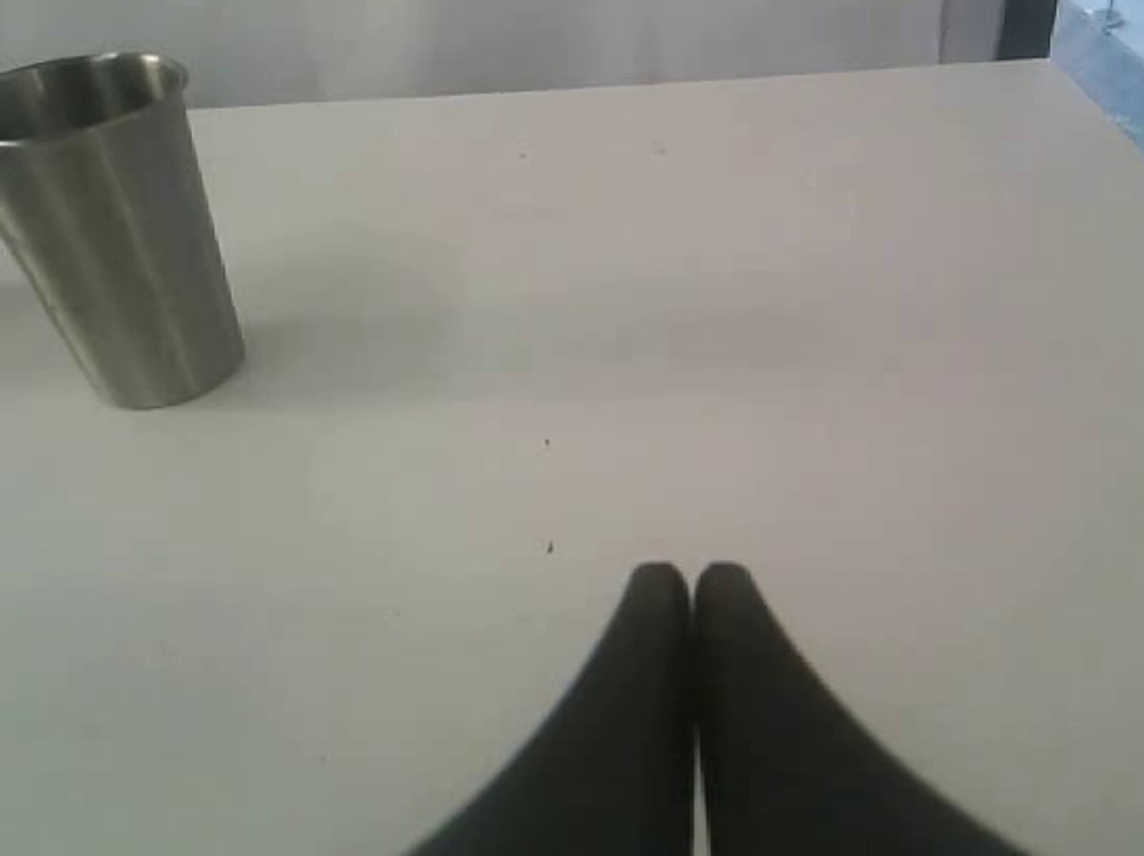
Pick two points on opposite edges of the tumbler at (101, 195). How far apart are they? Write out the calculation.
True size ≈ 14.6 cm
Opposite edges: (72, 57), (147, 410)
Size in pixels = √((147 − 72)² + (410 − 57)²) = 361 px
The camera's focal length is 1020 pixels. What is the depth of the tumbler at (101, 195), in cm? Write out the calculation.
Distance from the camera = focal length × true size / size in pixels = 1020 × 14.6 / 361 = 41.3 cm
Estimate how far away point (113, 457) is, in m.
0.411
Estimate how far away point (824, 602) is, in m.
0.334
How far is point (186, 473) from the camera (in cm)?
40.0
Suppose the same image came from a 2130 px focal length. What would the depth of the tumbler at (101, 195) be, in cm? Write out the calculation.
Distance from the camera = focal length × true size / size in pixels = 2130 × 14.6 / 361 = 86.1 cm
